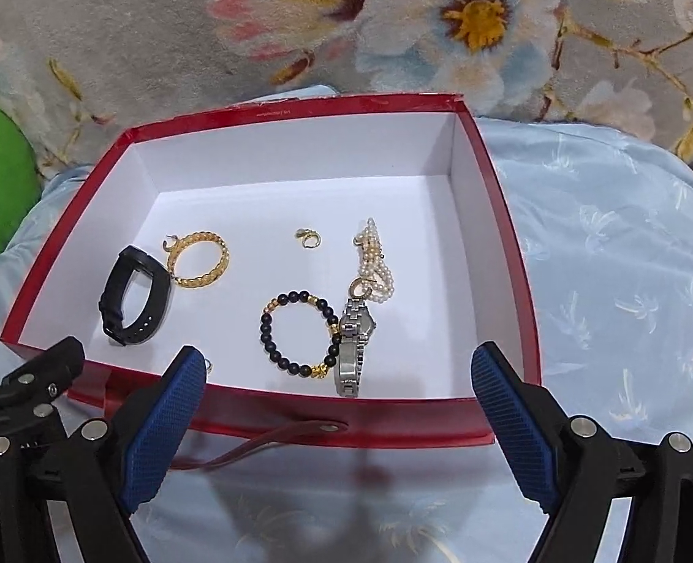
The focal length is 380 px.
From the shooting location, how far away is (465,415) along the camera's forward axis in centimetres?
16.4

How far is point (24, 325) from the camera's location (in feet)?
0.656

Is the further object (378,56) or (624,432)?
(378,56)

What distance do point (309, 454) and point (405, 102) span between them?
273 mm

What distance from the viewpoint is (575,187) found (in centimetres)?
31.9

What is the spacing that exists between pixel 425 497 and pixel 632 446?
15.6 cm

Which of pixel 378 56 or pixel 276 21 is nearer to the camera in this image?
pixel 276 21

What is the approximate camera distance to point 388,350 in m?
0.255

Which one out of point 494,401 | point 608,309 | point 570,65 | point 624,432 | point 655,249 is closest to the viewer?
point 494,401

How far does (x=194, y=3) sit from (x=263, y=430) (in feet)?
1.219

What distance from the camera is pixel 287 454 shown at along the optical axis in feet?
0.713

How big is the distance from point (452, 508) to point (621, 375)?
16.3 centimetres

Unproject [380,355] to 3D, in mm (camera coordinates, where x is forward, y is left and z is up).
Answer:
(254, -23, -50)

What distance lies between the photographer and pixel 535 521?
17.5 cm

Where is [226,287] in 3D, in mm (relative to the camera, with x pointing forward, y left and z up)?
(297, 97, -5)

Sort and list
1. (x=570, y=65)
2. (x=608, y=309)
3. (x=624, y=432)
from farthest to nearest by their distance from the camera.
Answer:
(x=570, y=65) > (x=608, y=309) > (x=624, y=432)

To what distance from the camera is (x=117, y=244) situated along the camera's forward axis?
31.7cm

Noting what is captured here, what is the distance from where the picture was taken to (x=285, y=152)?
335 mm

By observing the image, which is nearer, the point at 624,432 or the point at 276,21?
the point at 624,432

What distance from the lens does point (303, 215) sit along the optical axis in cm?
33.6

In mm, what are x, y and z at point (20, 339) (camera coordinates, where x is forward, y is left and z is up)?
(195, 231, -48)

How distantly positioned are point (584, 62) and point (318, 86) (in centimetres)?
29.8

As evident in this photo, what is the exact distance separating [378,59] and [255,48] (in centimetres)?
12.8
